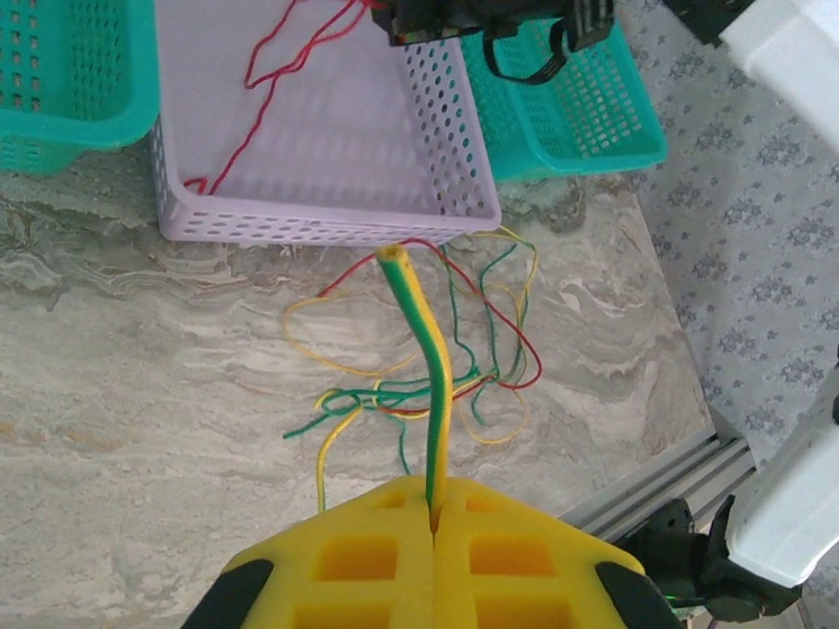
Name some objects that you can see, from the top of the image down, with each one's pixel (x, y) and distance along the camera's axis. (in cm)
- teal plastic basket: [76, 76], 31.7 cm
- teal plastic basket: [597, 114], 63.8 cm
- lavender plastic basket: [372, 143], 47.3 cm
- yellow wire: [328, 442], 37.3 cm

